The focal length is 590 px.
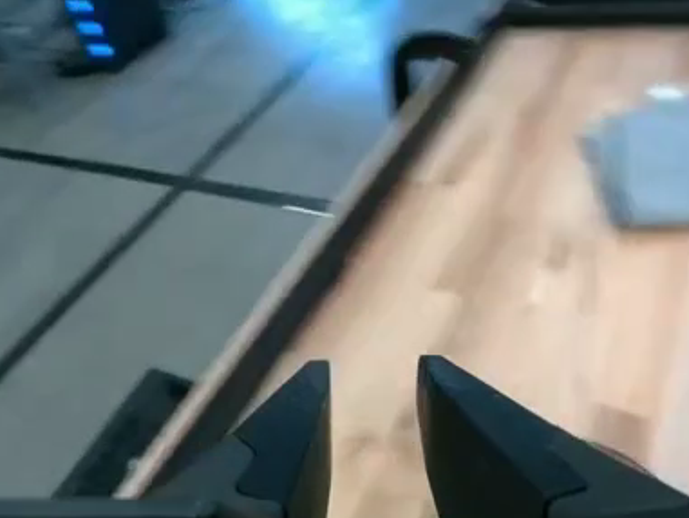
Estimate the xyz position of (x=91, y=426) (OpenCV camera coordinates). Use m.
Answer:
(-0.641, 0.423, 1.435)

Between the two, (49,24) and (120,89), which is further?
(49,24)

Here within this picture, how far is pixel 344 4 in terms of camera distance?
10.368 feet

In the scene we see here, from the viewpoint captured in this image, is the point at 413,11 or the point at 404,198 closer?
the point at 404,198

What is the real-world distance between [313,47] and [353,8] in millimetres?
444

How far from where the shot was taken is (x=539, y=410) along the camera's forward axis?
34.0 centimetres

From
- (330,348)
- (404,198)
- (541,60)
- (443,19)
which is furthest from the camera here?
(443,19)

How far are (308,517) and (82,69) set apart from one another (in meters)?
3.631

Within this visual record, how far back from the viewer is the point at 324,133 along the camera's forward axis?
2.245 meters

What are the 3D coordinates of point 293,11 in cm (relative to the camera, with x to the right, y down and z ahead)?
(-28.2, -135.2, 324.9)

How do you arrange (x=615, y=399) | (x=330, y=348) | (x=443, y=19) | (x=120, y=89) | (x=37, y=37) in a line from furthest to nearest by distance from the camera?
(x=37, y=37)
(x=120, y=89)
(x=443, y=19)
(x=330, y=348)
(x=615, y=399)

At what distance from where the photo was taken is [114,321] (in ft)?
5.587

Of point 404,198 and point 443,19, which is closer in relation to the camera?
point 404,198

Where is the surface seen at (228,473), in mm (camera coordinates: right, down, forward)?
(-13, 23, 62)

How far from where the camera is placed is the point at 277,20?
3.203 m

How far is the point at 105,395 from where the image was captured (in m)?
1.500

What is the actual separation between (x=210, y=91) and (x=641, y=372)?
8.696ft

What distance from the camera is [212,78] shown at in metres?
2.826

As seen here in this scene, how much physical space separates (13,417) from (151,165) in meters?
1.154

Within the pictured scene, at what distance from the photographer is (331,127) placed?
2255mm

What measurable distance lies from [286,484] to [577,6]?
0.741m

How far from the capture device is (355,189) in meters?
0.510

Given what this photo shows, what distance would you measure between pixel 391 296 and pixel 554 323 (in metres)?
0.112
